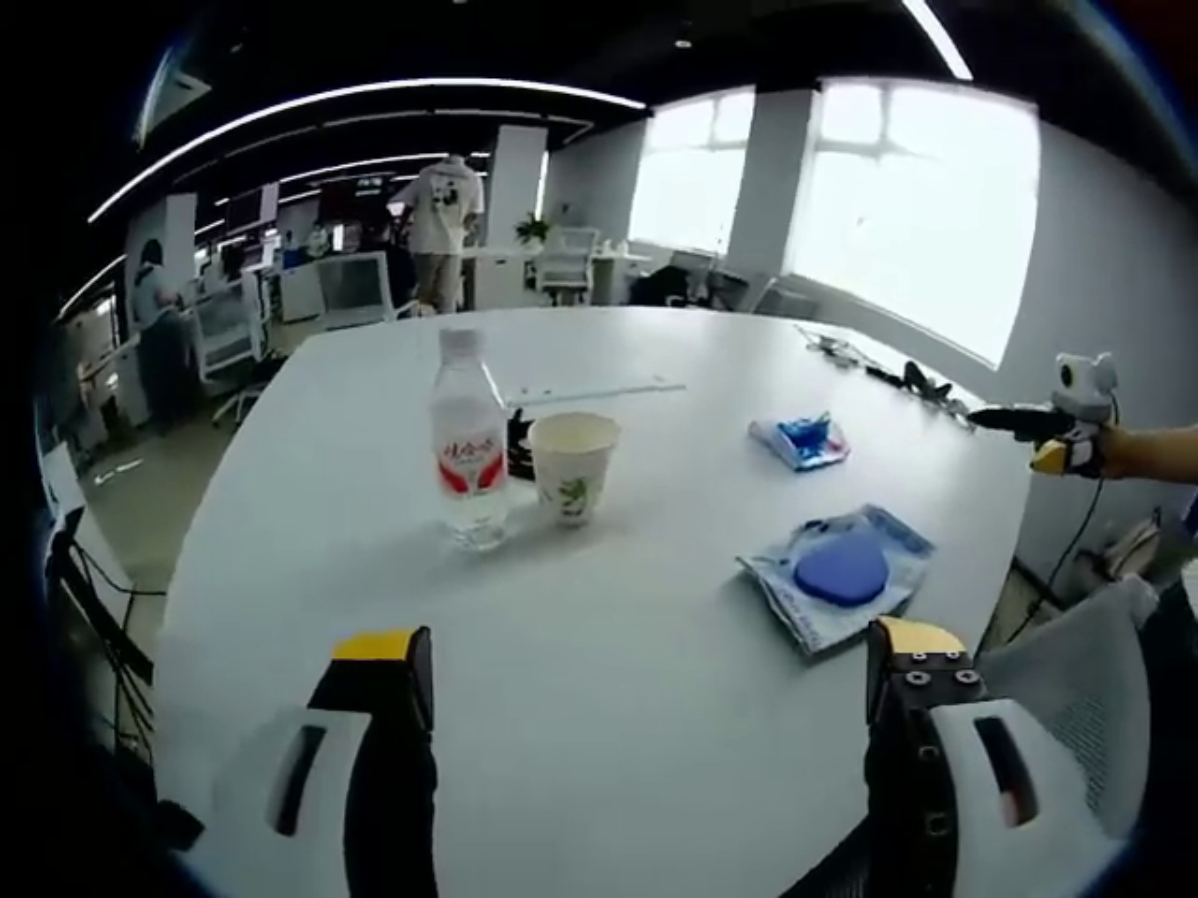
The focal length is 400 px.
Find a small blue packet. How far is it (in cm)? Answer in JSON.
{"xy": [802, 440], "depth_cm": 51.1}
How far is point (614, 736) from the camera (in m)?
0.190
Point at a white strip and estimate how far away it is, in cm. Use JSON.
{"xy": [588, 393], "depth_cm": 57.3}
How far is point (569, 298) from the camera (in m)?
3.174
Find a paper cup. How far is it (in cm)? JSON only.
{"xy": [571, 468], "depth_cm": 29.8}
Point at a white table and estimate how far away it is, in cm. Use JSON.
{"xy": [620, 747], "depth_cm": 18.4}
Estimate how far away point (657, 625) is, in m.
0.265
